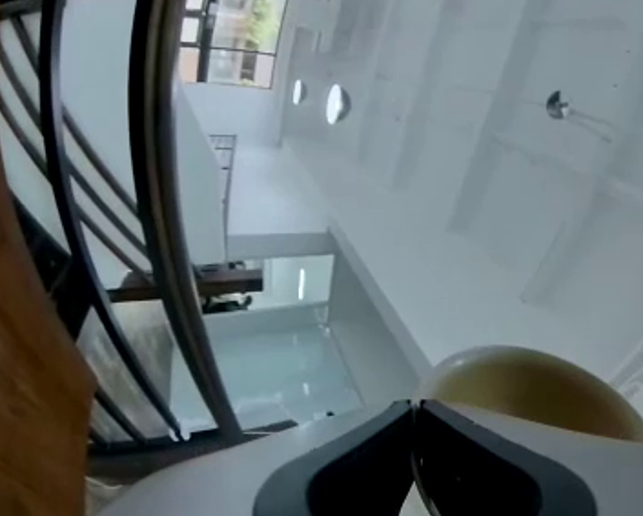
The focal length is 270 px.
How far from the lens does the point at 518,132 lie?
230.4 cm

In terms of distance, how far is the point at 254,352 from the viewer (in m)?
4.035

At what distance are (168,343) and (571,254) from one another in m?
4.943

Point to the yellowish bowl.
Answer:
(547,383)

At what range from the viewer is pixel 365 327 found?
3612 mm

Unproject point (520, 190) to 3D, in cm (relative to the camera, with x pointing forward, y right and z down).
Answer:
(235.1, 204.8, -75.6)

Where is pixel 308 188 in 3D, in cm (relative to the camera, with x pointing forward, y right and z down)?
(445.5, -22.5, -110.1)

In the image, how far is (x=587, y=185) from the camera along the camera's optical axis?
159.7 cm

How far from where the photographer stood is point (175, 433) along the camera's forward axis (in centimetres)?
98.4

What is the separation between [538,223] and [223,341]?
4400 millimetres

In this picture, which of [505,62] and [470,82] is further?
[470,82]

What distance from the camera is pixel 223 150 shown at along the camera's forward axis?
575.8 cm

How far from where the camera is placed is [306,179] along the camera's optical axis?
460.6cm

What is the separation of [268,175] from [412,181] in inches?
99.01

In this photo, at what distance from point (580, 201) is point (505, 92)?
1.593 m

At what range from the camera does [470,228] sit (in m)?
3.089

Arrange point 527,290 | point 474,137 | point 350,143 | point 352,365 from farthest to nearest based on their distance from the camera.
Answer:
point 350,143, point 352,365, point 474,137, point 527,290

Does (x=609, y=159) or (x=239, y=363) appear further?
(x=239, y=363)
